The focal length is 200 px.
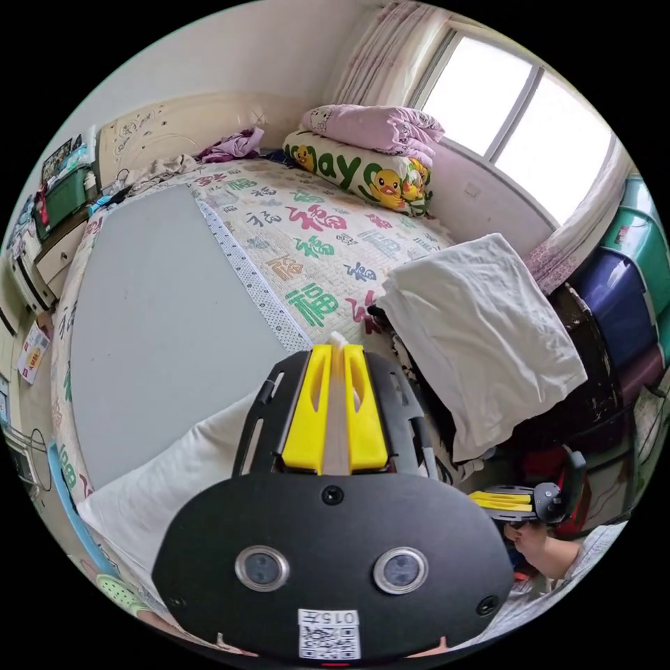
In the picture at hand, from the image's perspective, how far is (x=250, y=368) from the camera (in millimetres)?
314

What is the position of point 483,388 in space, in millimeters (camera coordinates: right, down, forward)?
(250, 80, 273)

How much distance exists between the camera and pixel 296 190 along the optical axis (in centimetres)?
80.4

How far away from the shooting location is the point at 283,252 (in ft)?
1.671

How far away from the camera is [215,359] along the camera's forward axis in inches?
11.95

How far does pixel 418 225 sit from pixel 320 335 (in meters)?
1.051

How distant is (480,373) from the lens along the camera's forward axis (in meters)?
0.277

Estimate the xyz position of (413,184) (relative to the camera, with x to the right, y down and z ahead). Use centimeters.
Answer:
(43.5, -88.7, 84.6)

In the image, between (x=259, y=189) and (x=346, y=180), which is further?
(x=346, y=180)

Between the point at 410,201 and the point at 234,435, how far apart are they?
1366mm

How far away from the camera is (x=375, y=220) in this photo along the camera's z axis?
2.689ft

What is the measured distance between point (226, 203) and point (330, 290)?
63.2 cm

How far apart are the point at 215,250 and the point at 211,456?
49.5cm

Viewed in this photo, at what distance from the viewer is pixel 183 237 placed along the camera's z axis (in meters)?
0.438

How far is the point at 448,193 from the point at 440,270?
4.482ft

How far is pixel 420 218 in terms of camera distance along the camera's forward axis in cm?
111.4

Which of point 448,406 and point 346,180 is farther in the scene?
point 346,180

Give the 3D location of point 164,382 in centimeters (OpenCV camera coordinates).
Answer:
(-29.6, 7.0, 25.3)

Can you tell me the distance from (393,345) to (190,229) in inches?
28.12

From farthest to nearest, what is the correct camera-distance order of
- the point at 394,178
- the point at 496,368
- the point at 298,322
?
the point at 394,178 → the point at 298,322 → the point at 496,368

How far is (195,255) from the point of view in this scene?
0.413 metres

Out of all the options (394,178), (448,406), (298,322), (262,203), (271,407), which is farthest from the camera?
(394,178)

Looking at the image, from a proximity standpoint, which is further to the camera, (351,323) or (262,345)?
(351,323)
